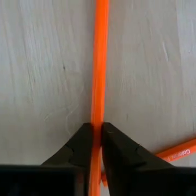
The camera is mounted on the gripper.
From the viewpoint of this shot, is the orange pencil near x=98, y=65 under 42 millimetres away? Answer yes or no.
no
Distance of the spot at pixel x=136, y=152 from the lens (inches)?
2.7 inches
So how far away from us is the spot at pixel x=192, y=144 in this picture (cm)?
9.8 centimetres
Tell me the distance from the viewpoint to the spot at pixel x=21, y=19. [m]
0.080 metres
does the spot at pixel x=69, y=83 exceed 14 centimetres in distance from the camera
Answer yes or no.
no
